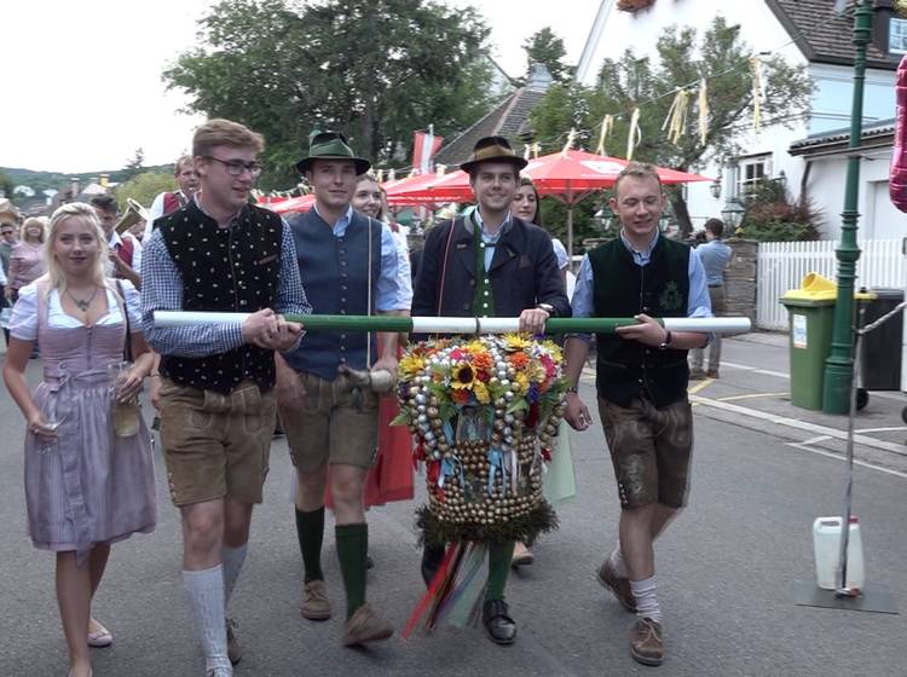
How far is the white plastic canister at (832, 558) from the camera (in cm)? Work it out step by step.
Edges: (835, 516), (835, 590)
Physical size: about 35.3 cm
Size in the image = 590 - 516 = 74 px
Focal length: about 940 px
Depth = focal length * physical size / size in the image = 940 * 35.3 / 74 = 448.4 cm
